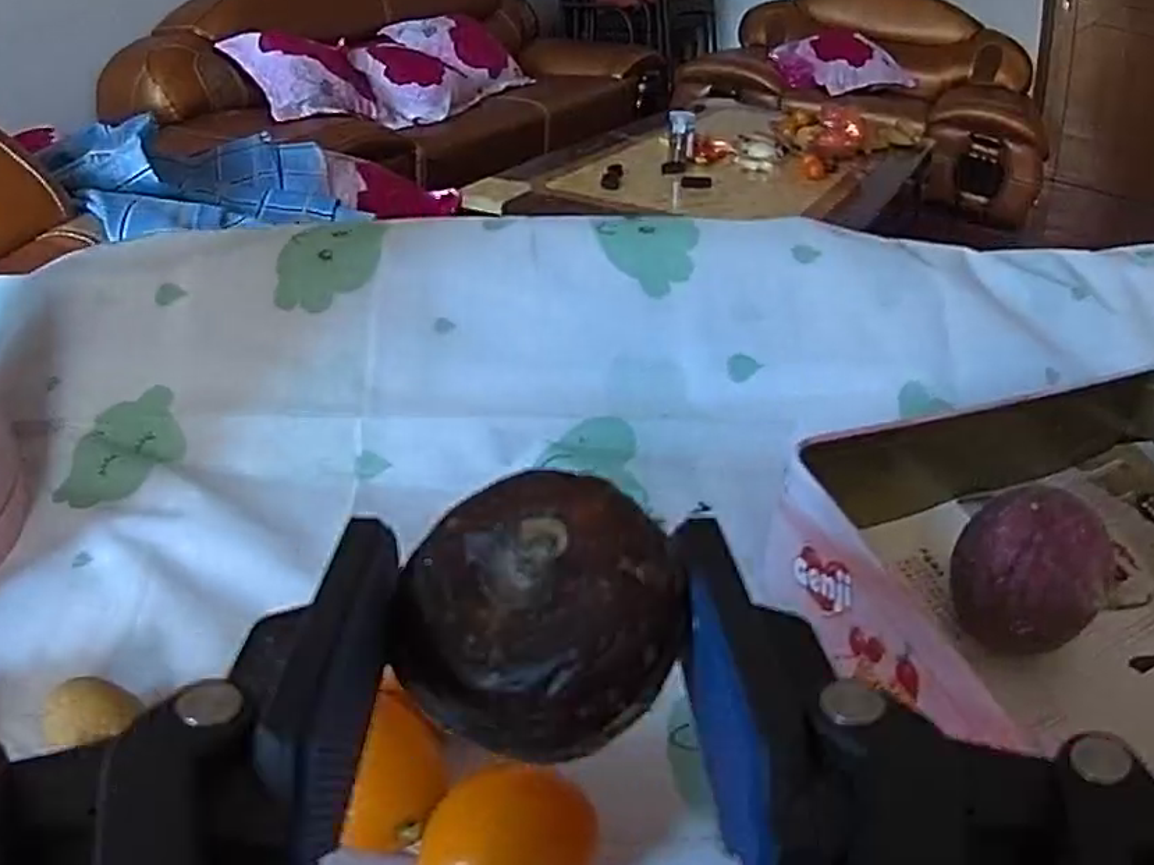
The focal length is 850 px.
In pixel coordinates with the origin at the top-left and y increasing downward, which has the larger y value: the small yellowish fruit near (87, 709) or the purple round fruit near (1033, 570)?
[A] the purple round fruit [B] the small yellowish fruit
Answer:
B
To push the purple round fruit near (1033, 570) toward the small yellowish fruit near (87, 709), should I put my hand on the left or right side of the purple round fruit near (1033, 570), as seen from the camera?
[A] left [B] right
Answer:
B
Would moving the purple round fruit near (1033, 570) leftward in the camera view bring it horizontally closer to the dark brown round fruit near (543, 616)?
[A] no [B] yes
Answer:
B
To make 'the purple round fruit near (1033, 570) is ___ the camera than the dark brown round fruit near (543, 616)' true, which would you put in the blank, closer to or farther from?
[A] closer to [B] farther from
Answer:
B
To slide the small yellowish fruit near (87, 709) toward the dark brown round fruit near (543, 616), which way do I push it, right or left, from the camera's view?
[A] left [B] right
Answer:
B
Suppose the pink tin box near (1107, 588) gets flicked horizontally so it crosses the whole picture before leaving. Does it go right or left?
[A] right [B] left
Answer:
B
